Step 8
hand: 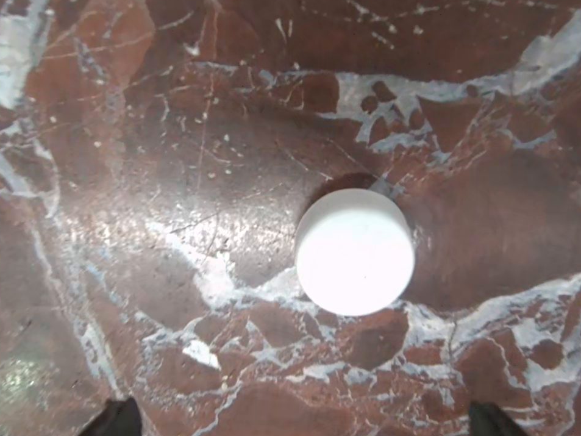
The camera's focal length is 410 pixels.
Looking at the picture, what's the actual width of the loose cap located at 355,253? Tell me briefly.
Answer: About 39 millimeters across.
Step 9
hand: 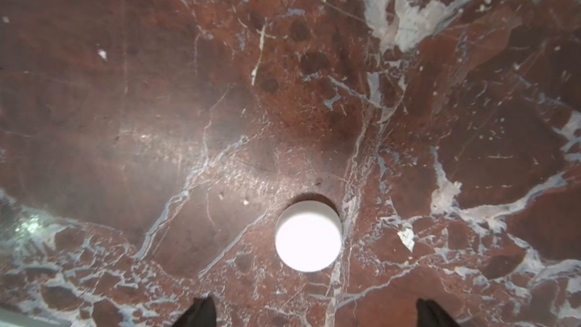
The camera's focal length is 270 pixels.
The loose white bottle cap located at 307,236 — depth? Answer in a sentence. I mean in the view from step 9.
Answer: Its depth is about 154 millimeters.
